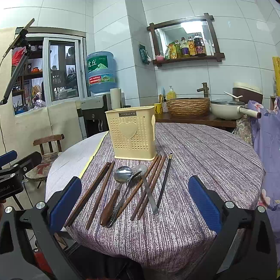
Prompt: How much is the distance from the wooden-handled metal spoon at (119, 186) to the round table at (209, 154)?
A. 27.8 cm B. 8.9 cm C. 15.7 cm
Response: A. 27.8 cm

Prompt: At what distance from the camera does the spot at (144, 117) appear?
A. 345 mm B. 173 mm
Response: A. 345 mm

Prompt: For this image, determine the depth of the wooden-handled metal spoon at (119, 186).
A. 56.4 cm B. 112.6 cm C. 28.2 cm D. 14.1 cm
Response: C. 28.2 cm

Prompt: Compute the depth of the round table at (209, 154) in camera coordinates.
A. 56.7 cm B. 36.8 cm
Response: B. 36.8 cm

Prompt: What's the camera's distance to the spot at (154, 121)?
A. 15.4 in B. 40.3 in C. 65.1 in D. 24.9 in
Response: A. 15.4 in

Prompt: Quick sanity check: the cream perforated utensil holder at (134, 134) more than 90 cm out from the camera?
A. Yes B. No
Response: B. No

